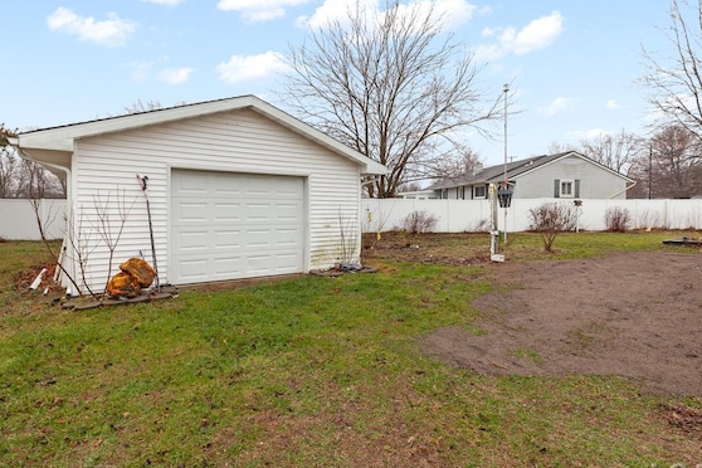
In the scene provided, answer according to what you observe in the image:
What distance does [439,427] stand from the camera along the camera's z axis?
2713 millimetres

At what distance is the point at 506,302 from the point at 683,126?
823 inches

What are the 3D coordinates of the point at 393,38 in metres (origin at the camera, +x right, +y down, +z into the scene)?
(1.76, -8.27, 17.03)

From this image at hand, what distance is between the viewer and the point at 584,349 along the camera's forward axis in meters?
4.26

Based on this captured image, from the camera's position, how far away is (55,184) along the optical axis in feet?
88.5

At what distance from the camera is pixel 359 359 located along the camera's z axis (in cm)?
387

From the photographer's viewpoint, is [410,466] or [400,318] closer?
[410,466]

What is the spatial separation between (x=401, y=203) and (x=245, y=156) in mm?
11457

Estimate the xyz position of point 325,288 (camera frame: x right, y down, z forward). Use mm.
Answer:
(-440, 910, 6829)

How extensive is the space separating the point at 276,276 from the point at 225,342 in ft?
12.1

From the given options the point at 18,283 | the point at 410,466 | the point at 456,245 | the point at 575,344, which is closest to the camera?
the point at 410,466

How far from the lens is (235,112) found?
718 centimetres

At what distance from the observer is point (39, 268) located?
8.65 metres

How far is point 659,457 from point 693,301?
4667mm

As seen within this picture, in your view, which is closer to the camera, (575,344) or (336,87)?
(575,344)

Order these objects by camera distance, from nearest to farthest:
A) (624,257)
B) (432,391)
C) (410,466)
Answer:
(410,466)
(432,391)
(624,257)

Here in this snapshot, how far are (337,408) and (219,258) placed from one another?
492 centimetres

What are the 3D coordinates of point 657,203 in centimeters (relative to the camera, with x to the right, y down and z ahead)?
(1475, -151, 2012)

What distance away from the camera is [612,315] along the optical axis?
5414 millimetres

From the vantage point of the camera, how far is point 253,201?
7.54 m

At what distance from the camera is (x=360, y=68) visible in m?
17.1

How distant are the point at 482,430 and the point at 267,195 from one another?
5954 millimetres

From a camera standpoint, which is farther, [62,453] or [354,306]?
[354,306]
